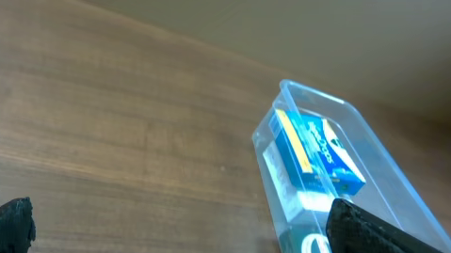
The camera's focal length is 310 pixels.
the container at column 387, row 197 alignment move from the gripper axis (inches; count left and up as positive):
-9, -7
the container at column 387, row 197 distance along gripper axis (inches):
8
